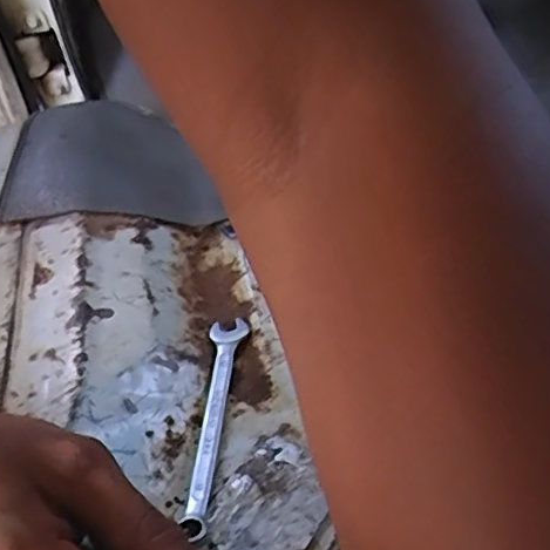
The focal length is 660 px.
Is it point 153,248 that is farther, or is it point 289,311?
point 153,248

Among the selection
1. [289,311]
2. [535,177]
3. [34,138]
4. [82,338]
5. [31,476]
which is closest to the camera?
[535,177]

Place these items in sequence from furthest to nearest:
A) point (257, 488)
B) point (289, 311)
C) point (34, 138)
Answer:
point (34, 138), point (257, 488), point (289, 311)

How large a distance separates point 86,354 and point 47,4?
0.770 meters

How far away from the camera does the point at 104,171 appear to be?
474 millimetres

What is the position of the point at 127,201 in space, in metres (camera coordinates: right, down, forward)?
(-0.098, -0.049, 0.452)

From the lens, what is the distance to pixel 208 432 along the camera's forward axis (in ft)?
1.075

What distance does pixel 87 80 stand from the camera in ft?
3.377

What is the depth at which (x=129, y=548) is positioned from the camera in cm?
20.3

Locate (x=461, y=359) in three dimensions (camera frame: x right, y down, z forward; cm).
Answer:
(3.9, 1.8, 13.9)

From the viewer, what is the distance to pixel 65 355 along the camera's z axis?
0.334 m

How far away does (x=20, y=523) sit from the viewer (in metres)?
0.186

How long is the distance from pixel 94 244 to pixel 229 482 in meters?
0.174

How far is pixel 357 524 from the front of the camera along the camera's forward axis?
0.138m

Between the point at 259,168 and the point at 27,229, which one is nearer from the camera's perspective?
the point at 259,168

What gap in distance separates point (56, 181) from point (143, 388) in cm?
18.4

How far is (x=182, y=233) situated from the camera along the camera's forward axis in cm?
44.8

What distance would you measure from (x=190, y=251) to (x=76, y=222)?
0.073 metres

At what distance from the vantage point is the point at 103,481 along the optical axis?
0.217 meters

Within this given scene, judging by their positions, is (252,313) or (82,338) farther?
(252,313)

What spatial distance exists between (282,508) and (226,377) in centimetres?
8.2

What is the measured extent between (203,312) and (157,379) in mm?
63

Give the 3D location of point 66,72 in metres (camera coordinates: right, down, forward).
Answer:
(-0.309, -0.299, 1.024)
